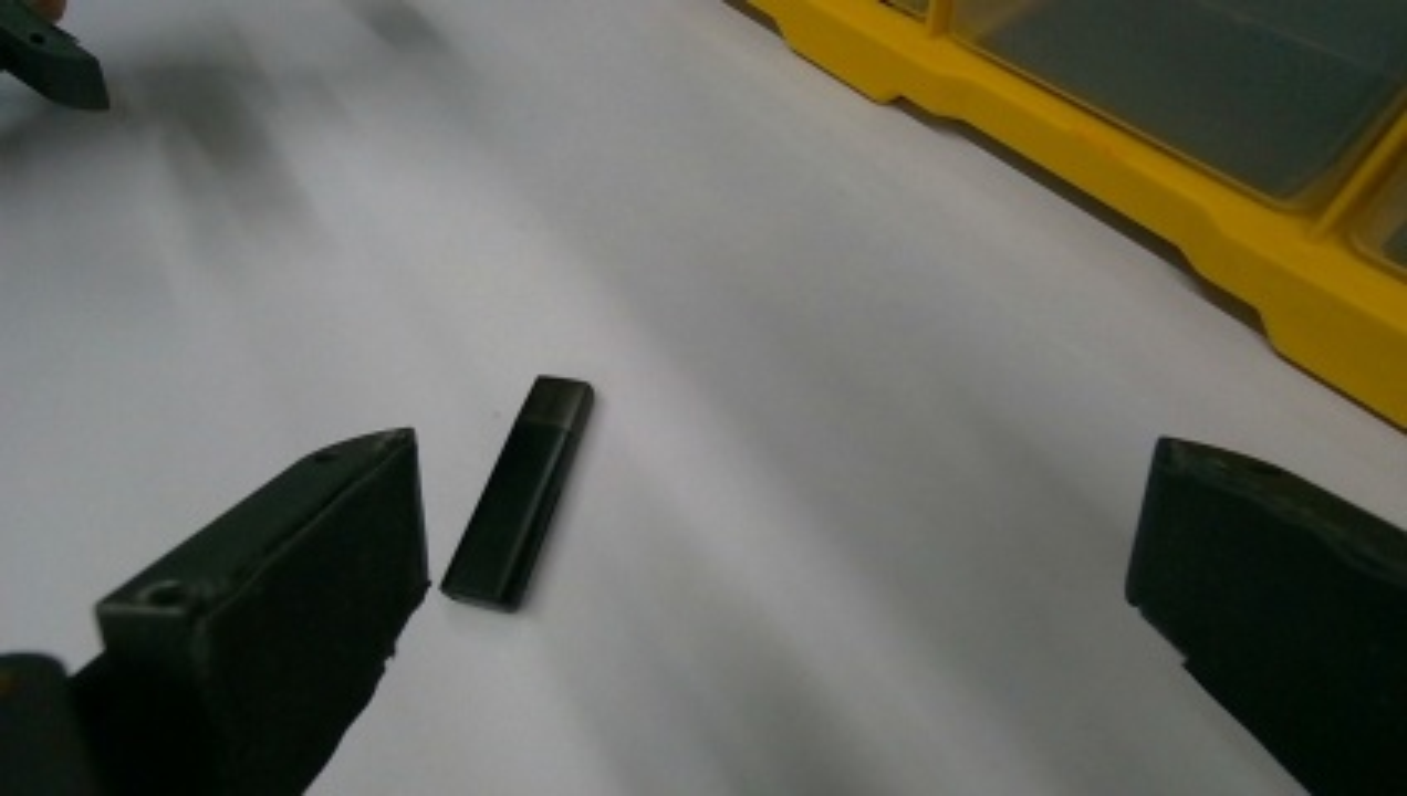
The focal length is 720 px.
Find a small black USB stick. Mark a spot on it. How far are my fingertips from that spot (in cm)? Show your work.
Where the fingertips would meet: pixel (758, 453), depth ≈ 11.2 cm
Small black USB stick: pixel (496, 555), depth ≈ 16.2 cm
Ahead = object depth - fingertip depth = 16.2 - 11.2 = 5.0 cm
Right of the fingertips ≈ -5.5 cm
Down from the fingertips ≈ 2.7 cm
Total distance = sqrt(ahead^2 + right^2 + down^2) = sqrt(5.0^2 + (-5.5)^2 + 2.7^2) = 7.9 cm
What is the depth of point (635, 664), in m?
0.15
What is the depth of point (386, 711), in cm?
15.6
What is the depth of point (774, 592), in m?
0.16
